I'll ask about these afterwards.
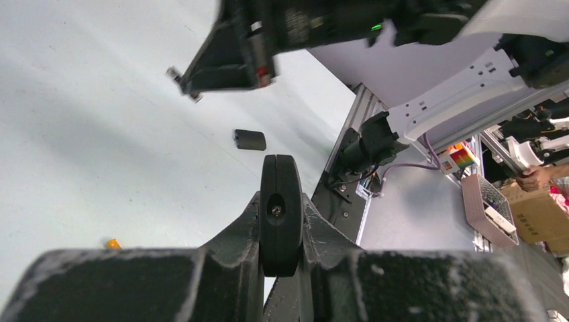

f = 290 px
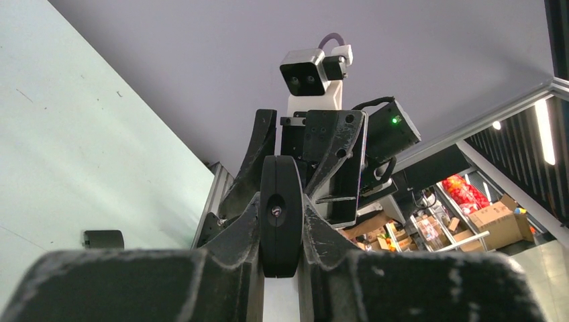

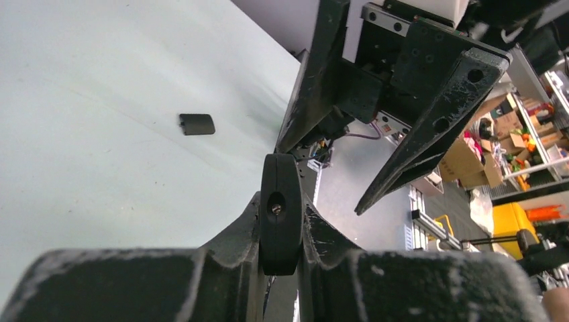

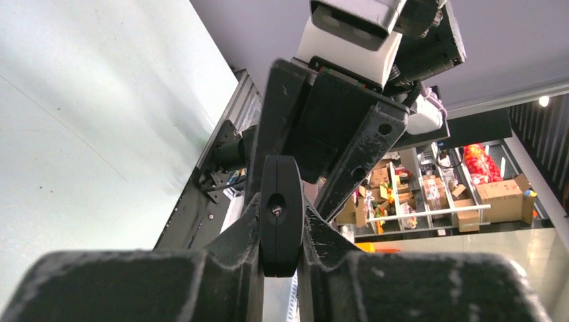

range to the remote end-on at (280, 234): 8.8cm
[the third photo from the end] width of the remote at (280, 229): 1.5cm
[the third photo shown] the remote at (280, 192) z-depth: 9.5cm
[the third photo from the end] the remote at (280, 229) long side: 3.9cm
